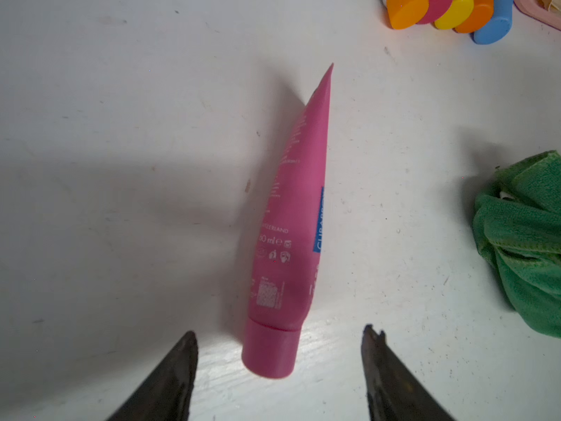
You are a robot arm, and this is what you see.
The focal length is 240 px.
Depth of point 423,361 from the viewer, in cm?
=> 18.7 centimeters.
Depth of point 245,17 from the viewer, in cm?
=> 14.8 centimeters.
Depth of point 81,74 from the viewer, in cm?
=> 11.3 centimeters.
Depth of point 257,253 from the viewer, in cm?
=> 13.0 centimeters.
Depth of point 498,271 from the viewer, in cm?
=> 22.6 centimeters.
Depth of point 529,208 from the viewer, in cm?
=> 18.5 centimeters.
